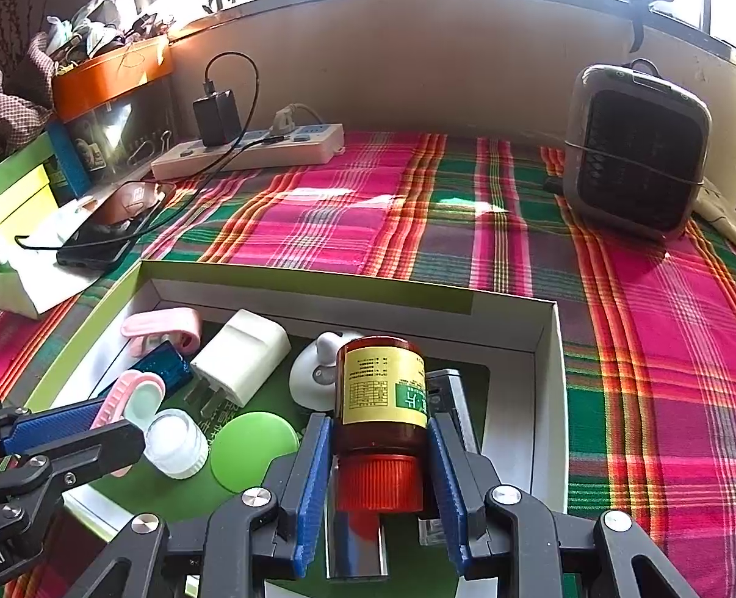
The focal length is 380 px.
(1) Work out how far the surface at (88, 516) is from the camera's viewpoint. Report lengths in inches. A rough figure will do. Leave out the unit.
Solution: 5
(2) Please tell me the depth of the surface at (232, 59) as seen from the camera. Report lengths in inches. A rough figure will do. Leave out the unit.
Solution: 19
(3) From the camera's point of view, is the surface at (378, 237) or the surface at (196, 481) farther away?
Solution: surface at (378, 237)
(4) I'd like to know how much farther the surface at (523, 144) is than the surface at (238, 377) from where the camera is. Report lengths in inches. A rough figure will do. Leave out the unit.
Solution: 10
